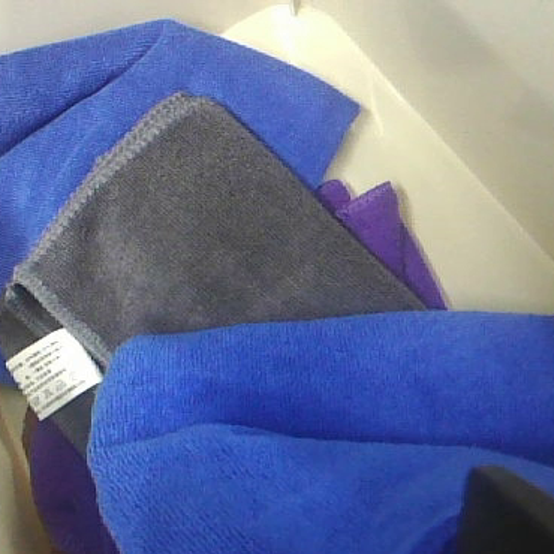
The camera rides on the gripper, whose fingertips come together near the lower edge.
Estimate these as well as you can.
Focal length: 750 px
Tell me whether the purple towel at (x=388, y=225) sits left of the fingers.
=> no
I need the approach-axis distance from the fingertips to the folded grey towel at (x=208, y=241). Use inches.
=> 5.2 in
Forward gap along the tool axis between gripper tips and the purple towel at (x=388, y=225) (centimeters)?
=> 15.7 cm
